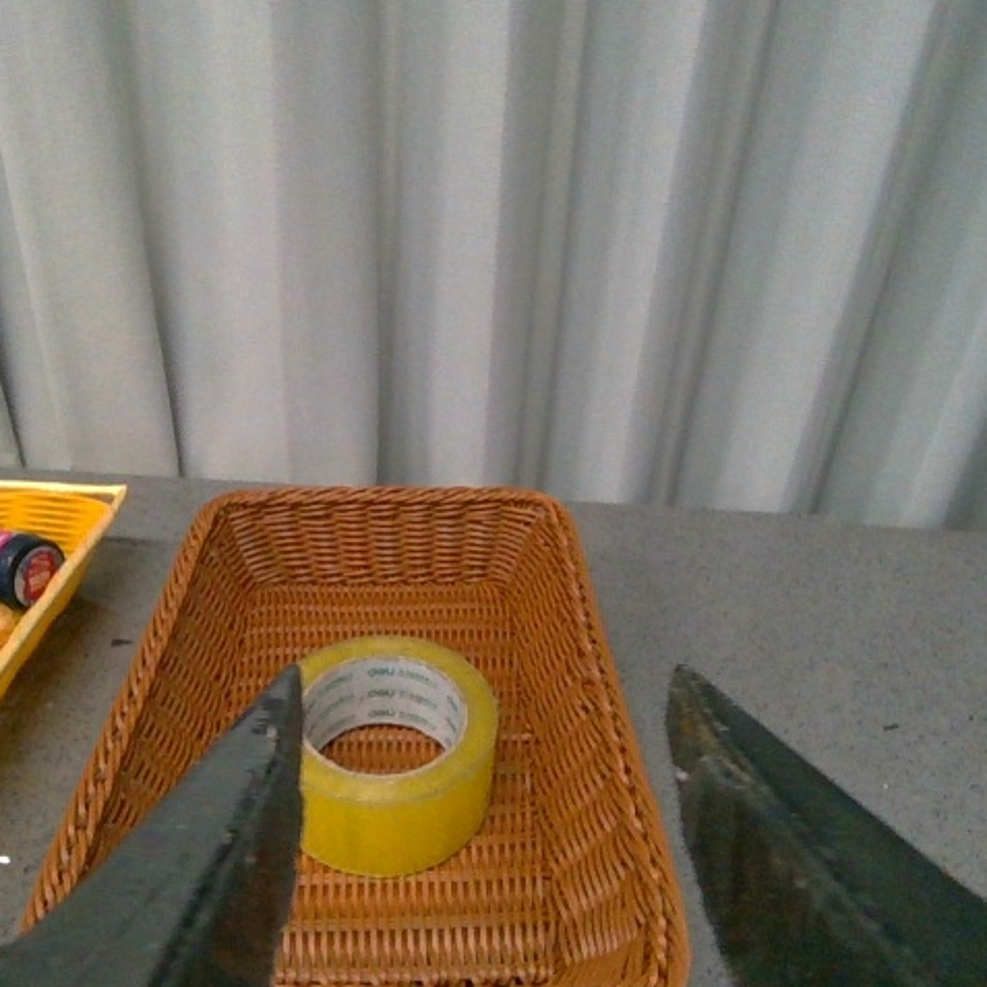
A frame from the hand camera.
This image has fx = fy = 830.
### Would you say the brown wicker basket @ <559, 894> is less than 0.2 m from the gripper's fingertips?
No.

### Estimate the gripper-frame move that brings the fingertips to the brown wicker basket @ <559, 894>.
Right: 0.061 m, then down: 0.264 m, then forward: 0.152 m.

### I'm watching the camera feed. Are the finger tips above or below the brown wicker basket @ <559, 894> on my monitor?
Above.

